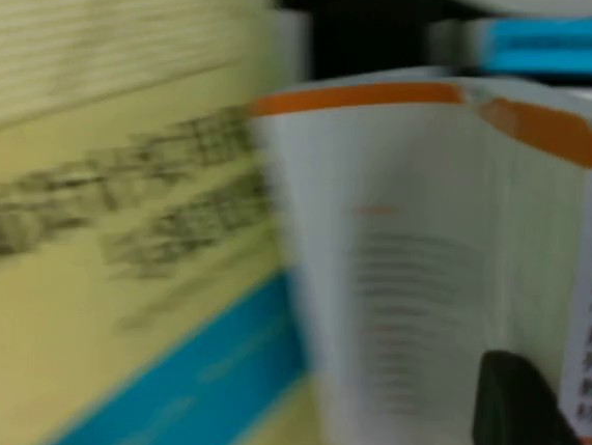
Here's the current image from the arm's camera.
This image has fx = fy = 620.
[request] Straight-line distance, the surface at (561, 63) to the surface at (523, 29) (millimeters)?
[reply] 21 millimeters.
[request] Let me check the distance from the surface at (578, 361) to the surface at (552, 402). In millimeters, please.
[reply] 9 millimeters.
[request] Answer this for the image: the surface at (552, 402) closer to the camera than the surface at (561, 63)? Return a boolean.
[reply] True
[request] Depth to the surface at (514, 432), please. In millimeters, please.
[reply] 86 millimeters.
